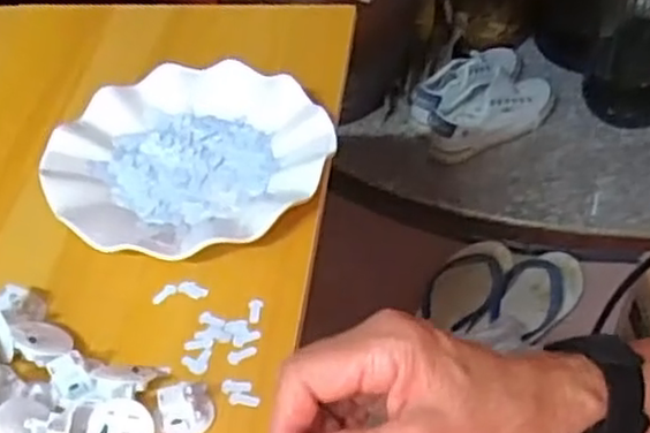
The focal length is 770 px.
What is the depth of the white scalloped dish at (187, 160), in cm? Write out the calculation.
Endpoints: (41, 192), (333, 124)
True span ≈ 20.3 cm
Span in pixels = √((333 − 41)² + (192 − 124)²) = 300 px
Distance from the camera = focal length × true span / span in pixels = 770 × 20.3 / 300 = 52.1 cm
